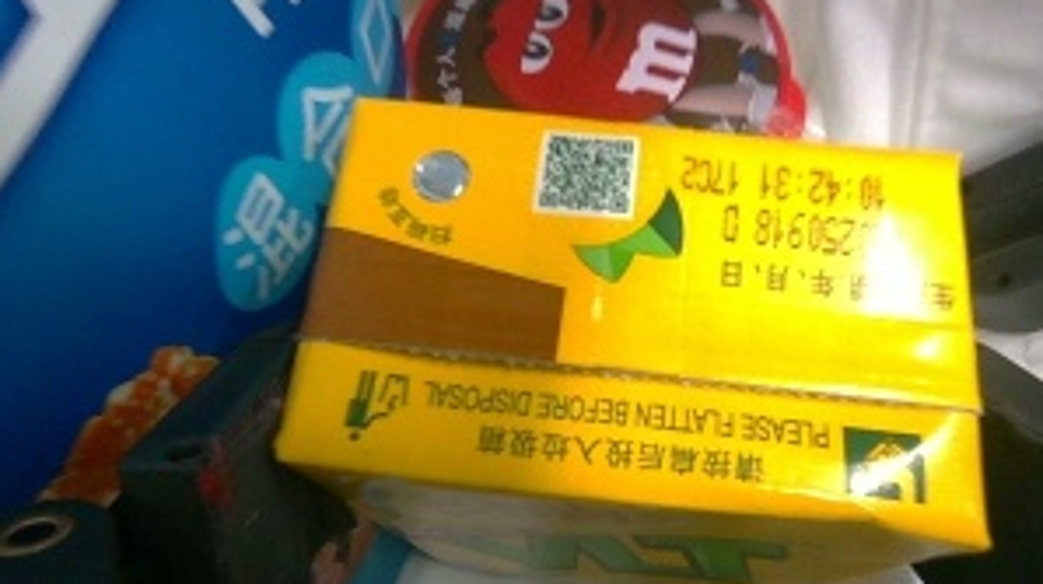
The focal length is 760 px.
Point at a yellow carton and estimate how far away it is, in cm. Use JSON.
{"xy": [635, 382], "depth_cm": 6.8}
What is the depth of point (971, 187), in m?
0.151
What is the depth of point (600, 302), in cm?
7.0
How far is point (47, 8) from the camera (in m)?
0.056
